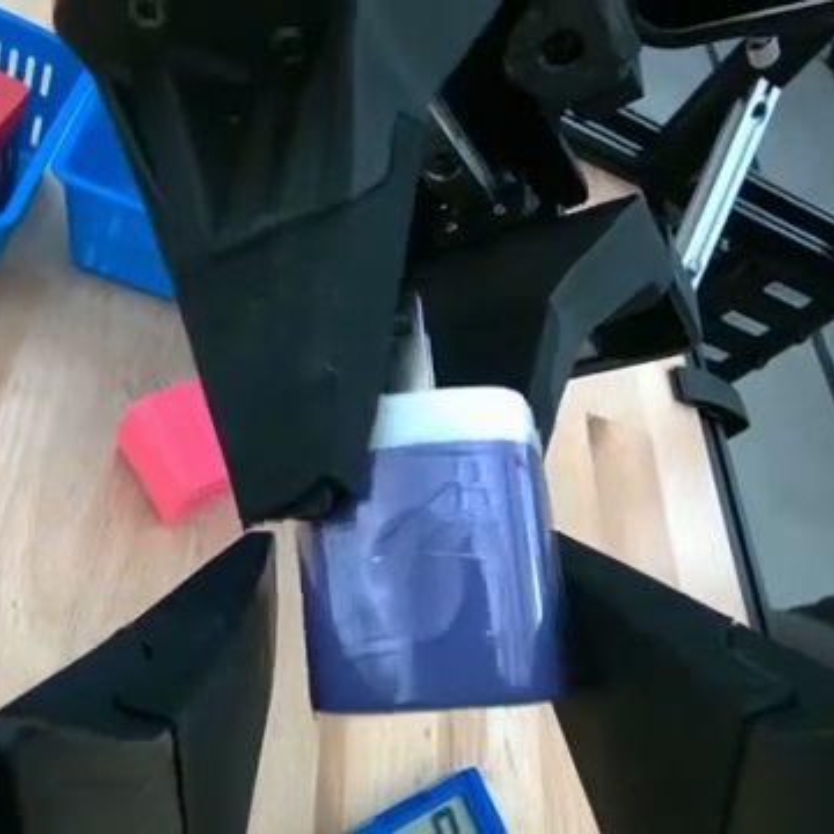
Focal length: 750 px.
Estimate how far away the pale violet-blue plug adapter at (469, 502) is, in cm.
8.9
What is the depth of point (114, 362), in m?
0.31
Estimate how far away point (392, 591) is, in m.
0.08
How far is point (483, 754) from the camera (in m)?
0.29
